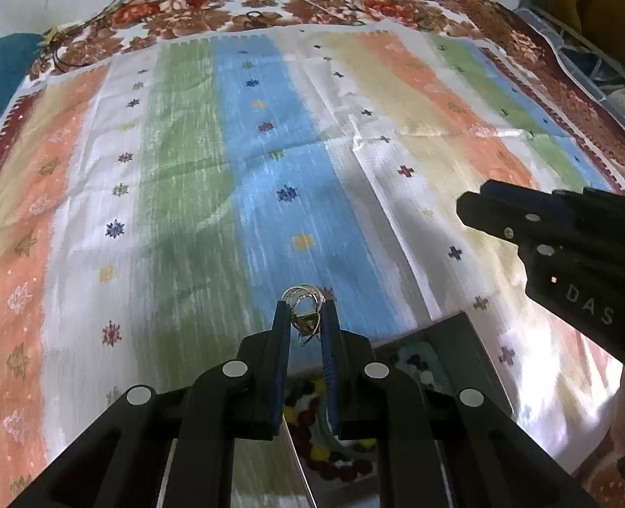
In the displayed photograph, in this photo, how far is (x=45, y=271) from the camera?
235 mm

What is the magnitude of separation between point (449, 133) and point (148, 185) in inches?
15.94

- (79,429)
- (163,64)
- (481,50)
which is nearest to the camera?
(79,429)

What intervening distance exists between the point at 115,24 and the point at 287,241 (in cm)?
78.0

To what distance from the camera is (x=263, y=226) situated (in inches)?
11.66

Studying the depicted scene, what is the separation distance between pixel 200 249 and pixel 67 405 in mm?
196

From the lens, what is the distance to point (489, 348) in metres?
0.236

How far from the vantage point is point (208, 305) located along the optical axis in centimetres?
24.8

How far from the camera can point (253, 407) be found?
69mm

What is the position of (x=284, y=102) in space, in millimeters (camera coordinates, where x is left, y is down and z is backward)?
(38, -211, -395)

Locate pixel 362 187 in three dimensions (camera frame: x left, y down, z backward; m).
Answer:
(-0.055, -0.071, -0.326)

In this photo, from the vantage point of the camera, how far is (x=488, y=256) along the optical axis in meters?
0.295

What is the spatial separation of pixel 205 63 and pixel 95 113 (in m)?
0.208

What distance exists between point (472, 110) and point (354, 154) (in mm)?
289

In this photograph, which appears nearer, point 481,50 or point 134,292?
point 134,292

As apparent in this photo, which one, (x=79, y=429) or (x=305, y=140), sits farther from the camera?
(x=305, y=140)

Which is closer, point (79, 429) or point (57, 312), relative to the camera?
point (79, 429)

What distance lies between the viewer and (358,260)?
284 mm

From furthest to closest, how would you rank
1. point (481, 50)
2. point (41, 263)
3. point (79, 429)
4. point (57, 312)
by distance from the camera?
point (481, 50) > point (41, 263) > point (57, 312) > point (79, 429)

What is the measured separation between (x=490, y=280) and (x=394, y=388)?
259 millimetres

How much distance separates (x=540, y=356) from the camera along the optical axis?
9.23 inches

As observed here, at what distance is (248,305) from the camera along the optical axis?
0.253 meters

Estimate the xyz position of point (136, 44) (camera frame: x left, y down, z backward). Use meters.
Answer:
(0.390, -0.461, -0.488)
